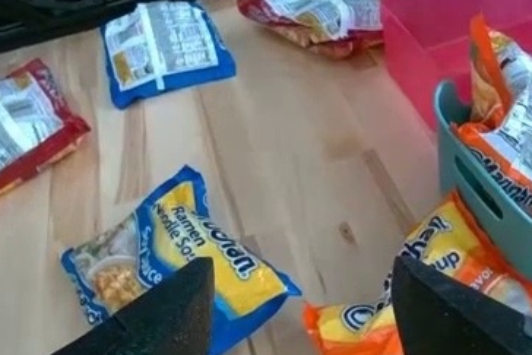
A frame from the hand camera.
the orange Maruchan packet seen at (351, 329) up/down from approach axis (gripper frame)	10 centimeters down.
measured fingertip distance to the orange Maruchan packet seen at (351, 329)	16 centimeters.
